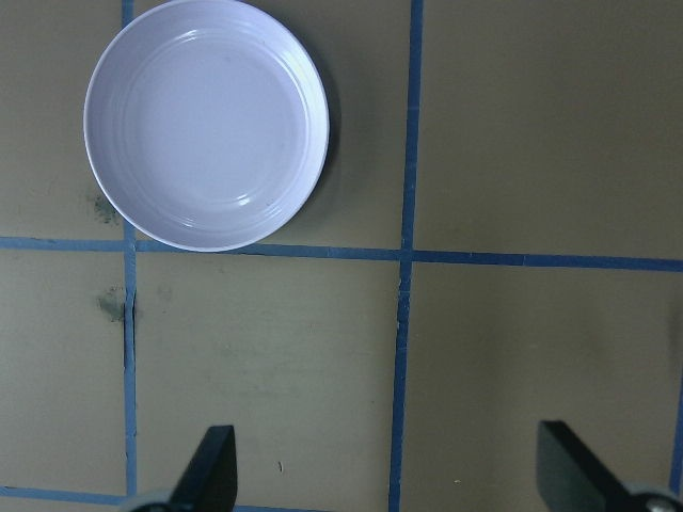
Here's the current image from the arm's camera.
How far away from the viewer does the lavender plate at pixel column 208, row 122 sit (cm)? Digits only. 41.4
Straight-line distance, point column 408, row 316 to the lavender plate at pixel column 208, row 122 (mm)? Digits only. 235
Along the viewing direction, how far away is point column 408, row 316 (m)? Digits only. 0.421
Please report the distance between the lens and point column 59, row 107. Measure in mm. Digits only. 424
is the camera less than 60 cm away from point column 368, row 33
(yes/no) yes
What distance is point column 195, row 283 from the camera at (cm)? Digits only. 43.1
